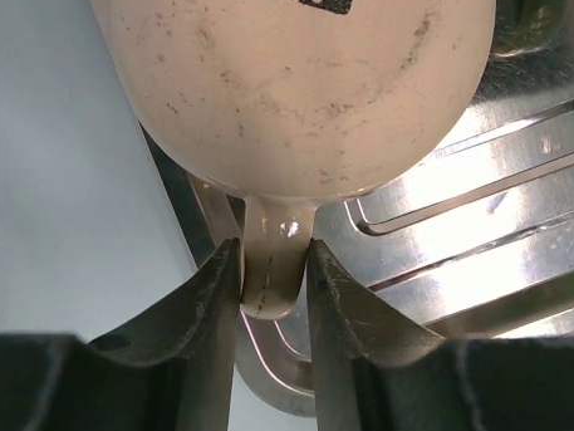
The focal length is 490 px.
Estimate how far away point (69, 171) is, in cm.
18.8
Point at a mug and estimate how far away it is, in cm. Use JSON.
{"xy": [302, 32], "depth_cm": 9.5}
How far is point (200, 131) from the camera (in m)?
0.105
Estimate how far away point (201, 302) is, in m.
0.095
